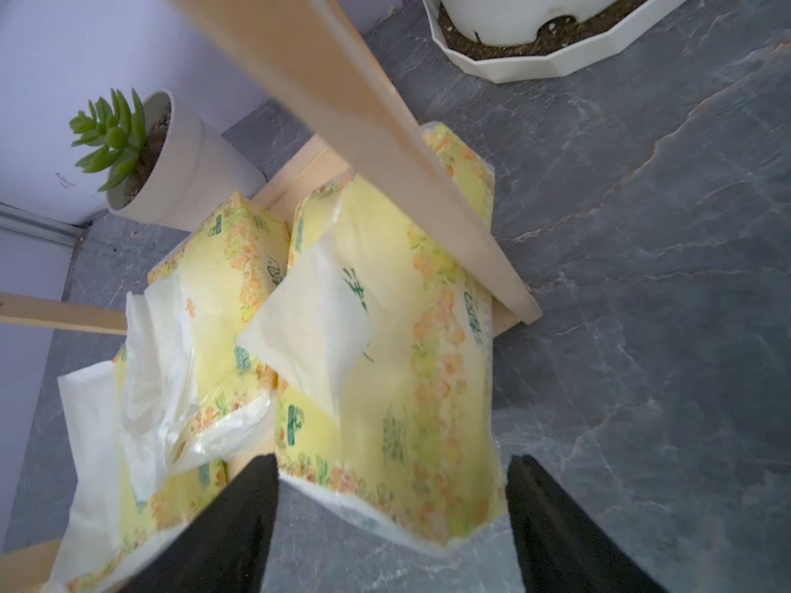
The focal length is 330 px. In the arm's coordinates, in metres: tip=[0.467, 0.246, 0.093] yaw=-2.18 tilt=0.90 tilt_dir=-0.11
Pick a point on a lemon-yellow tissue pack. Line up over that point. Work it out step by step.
Lemon-yellow tissue pack: pixel (197, 400)
Going straight down, the gripper lands at: (475, 446)
Gap right in the picture ≈ -0.118 m
Gap up in the picture ≈ 0.019 m
Picture right, in the arm's axes = (cos(yaw), sin(yaw)) = (cos(-2.18), sin(-2.18)) = (-0.572, -0.820)
Picture up, in the arm's axes = (-sin(yaw), cos(yaw)) = (0.820, -0.572)
Move = gap right × picture right + gap up × picture up = -0.118 × (-0.572, -0.820) + 0.019 × (0.820, -0.572) = (0.083, 0.086) m
New position = tip + move = (0.467, 0.246) + (0.083, 0.086) = (0.550, 0.332) m
Length of the move = √(0.083² + 0.086²) = 0.120 m
Lined up before the move (within 0.02 m)? 0.120 ≥ 0.02, so no
